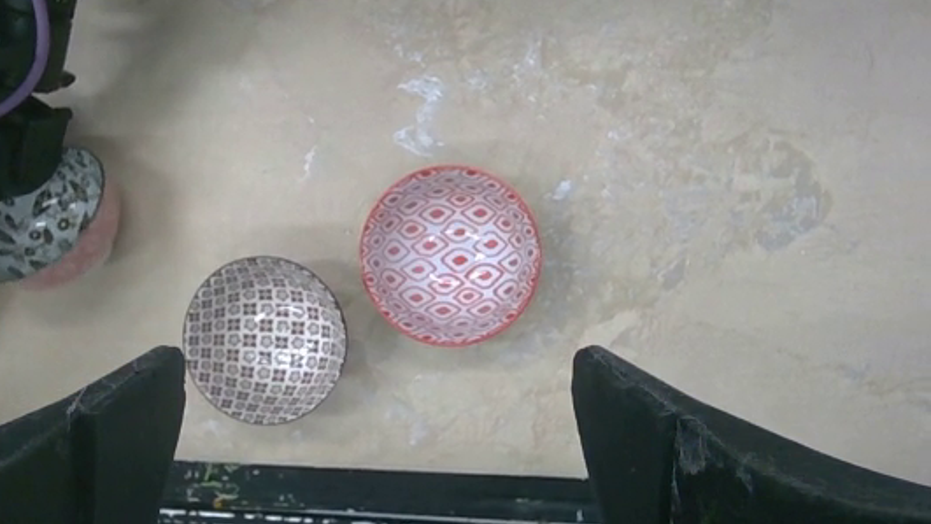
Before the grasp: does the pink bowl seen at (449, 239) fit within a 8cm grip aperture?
no

